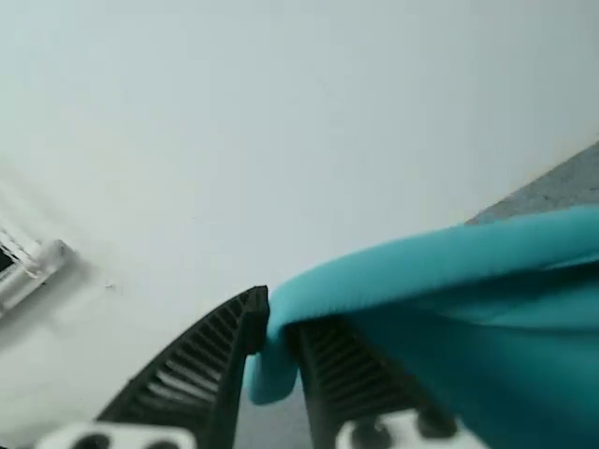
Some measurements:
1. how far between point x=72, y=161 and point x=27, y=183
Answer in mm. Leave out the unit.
66
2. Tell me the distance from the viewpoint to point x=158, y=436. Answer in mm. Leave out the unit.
72
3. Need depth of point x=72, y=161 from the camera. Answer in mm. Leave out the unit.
496
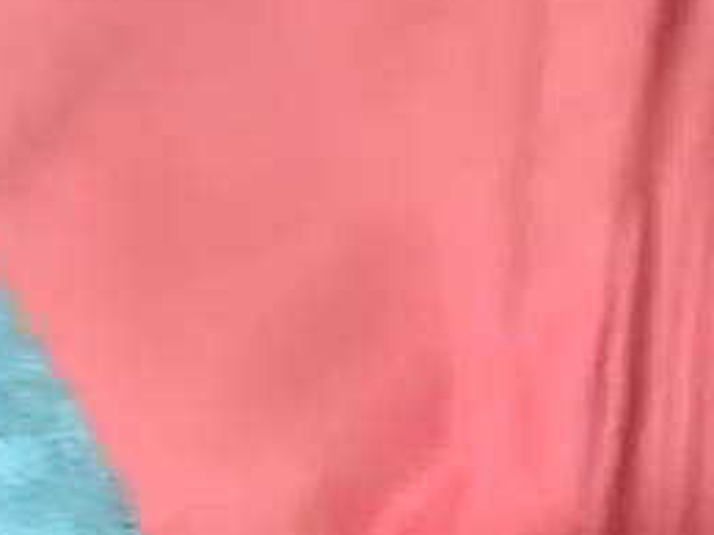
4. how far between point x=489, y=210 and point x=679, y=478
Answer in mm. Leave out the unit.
42
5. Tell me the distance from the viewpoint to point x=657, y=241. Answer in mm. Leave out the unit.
147
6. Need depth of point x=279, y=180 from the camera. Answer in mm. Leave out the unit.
150
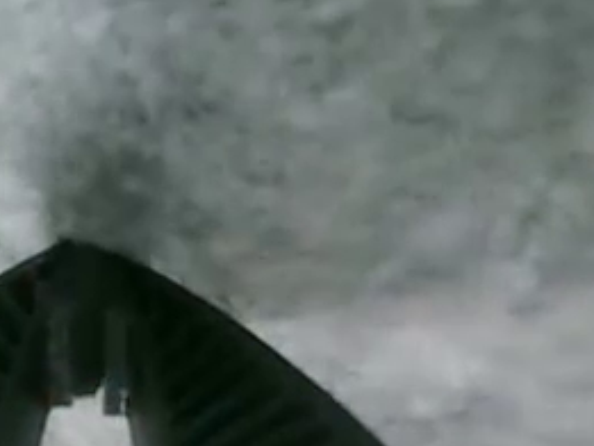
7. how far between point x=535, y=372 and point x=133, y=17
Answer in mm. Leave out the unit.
66
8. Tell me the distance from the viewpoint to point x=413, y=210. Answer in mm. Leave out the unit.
117
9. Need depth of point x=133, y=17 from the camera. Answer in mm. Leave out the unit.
103
